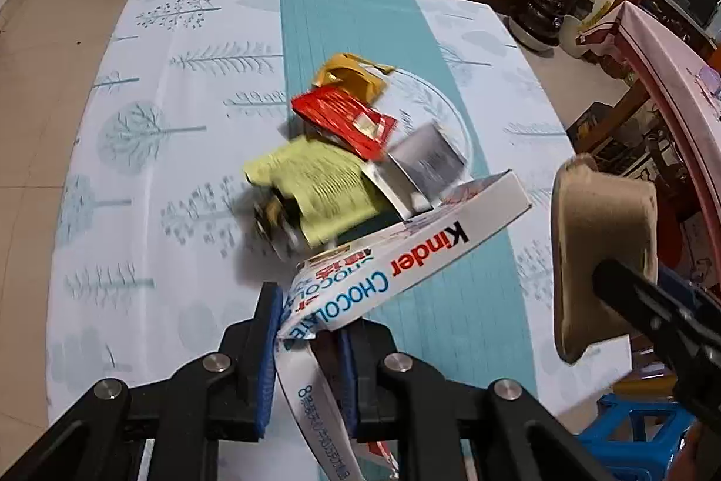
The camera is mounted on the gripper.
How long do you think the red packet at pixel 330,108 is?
4 inches
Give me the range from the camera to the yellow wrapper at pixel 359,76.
15 inches
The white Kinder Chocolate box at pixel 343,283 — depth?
4 inches
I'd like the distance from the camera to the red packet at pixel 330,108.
14 inches
